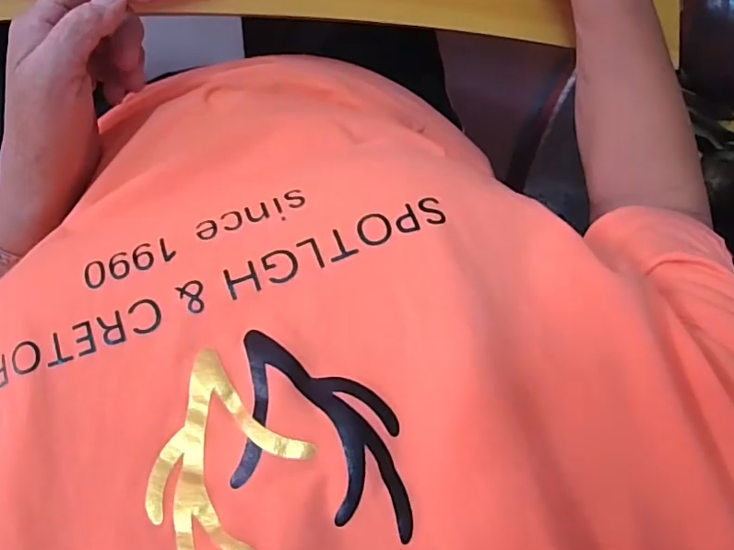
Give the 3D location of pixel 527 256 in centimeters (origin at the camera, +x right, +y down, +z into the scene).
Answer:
(5.7, -0.6, 19.5)

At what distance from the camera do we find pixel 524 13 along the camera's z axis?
36.8 centimetres

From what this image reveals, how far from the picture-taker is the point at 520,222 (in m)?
0.21

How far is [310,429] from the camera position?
16.0 centimetres

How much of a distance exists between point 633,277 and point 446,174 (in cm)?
8.4

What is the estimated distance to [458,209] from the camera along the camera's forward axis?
205 mm

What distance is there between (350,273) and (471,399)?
0.188 feet

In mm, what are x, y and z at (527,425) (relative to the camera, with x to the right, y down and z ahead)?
(48, 45, 159)

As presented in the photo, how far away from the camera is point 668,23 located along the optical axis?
1.342ft

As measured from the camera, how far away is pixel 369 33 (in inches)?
16.20

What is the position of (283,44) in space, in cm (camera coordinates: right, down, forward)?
(-6.9, -19.3, 44.3)

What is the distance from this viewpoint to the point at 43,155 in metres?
0.22

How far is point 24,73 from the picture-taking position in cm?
20.1

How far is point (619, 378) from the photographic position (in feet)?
0.54
